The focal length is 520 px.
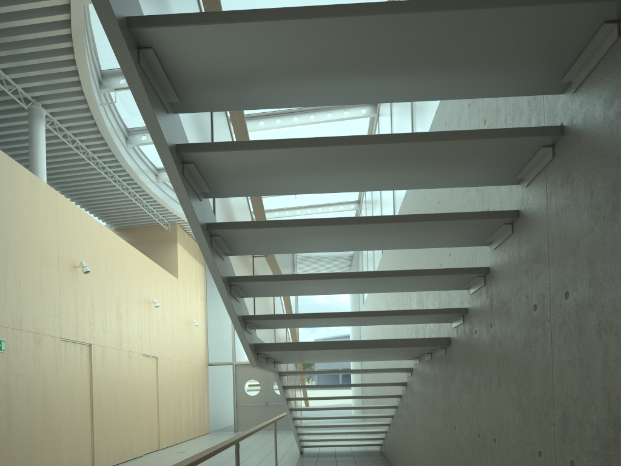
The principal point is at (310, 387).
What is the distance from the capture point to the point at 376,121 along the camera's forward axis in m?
9.21

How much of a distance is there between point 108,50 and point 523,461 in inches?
299

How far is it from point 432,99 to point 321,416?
6.17 m

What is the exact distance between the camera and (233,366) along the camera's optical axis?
626 inches

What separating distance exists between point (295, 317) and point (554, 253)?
5.82 feet

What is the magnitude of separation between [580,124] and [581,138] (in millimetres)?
54

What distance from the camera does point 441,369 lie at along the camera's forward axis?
4314 millimetres

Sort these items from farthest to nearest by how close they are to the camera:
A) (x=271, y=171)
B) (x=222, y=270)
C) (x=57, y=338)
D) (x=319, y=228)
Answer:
(x=57, y=338) → (x=222, y=270) → (x=319, y=228) → (x=271, y=171)

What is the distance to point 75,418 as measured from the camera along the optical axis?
7651mm

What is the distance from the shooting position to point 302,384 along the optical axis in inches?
355

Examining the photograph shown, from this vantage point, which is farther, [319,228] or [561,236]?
[319,228]

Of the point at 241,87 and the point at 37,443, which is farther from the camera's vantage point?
the point at 37,443

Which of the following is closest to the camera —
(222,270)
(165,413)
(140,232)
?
(222,270)

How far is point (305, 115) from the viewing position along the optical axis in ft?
29.7

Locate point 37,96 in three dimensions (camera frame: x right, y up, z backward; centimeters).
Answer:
(-376, 400, -709)

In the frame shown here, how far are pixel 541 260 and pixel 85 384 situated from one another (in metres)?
7.33

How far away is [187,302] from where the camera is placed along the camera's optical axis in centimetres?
1380

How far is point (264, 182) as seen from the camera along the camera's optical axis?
2365mm

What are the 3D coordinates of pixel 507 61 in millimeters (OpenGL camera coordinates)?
(680, 1125, -1780)

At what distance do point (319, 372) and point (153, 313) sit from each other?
21.1 feet

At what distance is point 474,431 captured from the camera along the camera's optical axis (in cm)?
335

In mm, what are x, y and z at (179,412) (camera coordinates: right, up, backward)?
(-3247, -621, -12799)

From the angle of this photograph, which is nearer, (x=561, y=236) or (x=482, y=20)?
(x=482, y=20)
